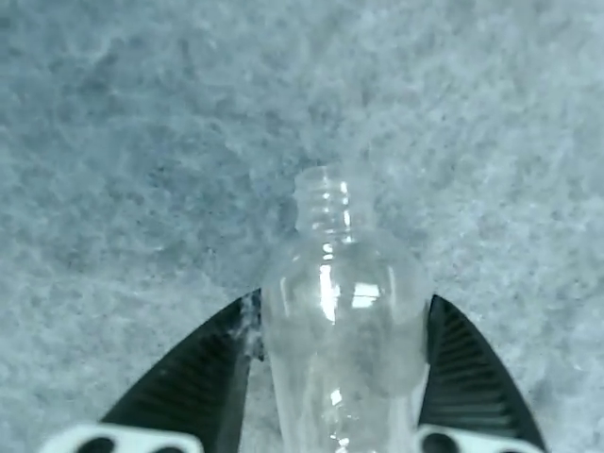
So which is further, pixel (512,310) or pixel (97,115)?

Pixel (512,310)

Depth reading at pixel (210,162) (m)?

~0.114 m

With pixel (440,319) as zero, what's the depth of pixel (510,296) (m)?

~0.021 m

Could you estimate how far pixel (481,19) is from the camera (m)?

~0.103 m

Is pixel (510,148) at less than 0.25 m from the camera?

Yep

